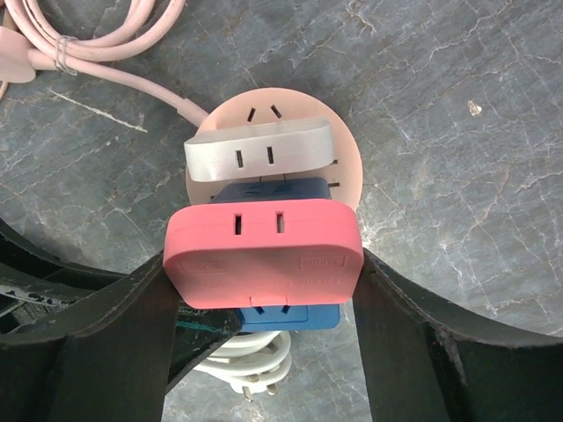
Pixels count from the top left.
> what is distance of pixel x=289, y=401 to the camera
approximately 28.5cm
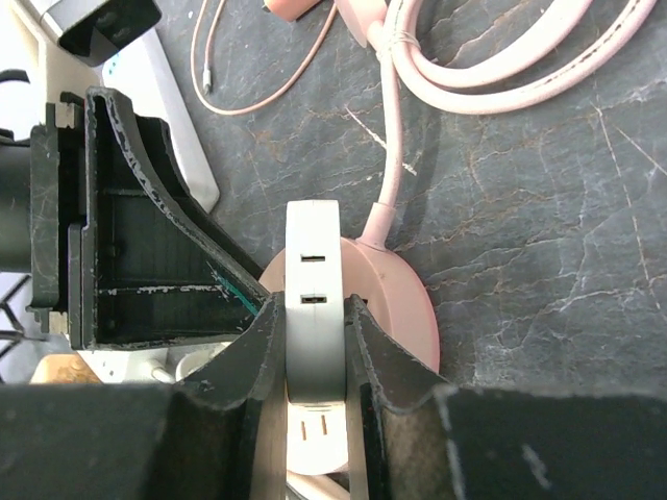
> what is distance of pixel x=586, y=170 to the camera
approximately 15.6cm
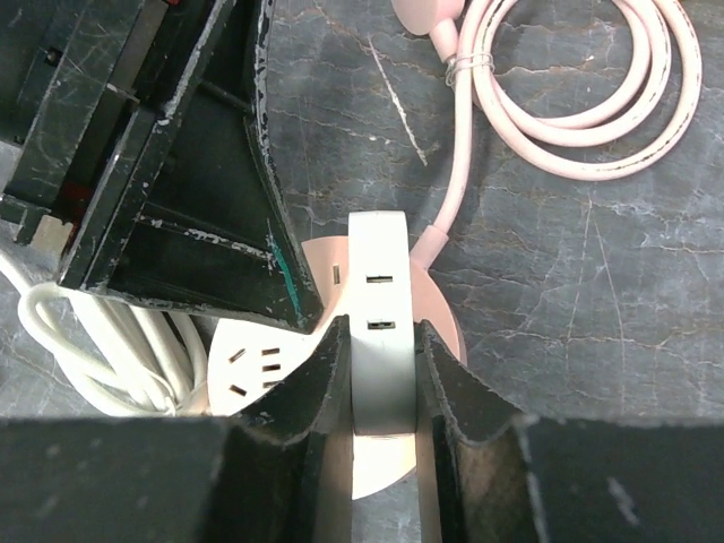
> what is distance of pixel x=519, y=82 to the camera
approximately 21.7cm
